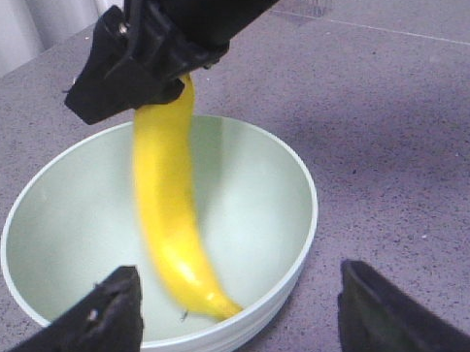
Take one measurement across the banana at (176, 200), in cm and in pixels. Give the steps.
Actual size: about 13.7 cm
Opposite edges: (156, 105), (201, 313)
Size in pixels = sqrt((201 - 156)^2 + (313 - 105)^2) = 213 px
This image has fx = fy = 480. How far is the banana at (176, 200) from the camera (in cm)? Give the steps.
Depth = focal length * actual size / size in pixels = 480 * 13.7 / 213 = 30.9 cm
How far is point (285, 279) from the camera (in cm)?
24.9
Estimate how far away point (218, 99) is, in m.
0.55
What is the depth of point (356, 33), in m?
0.65
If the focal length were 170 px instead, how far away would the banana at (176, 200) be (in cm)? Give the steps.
Depth = focal length * actual size / size in pixels = 170 * 13.7 / 213 = 10.9 cm
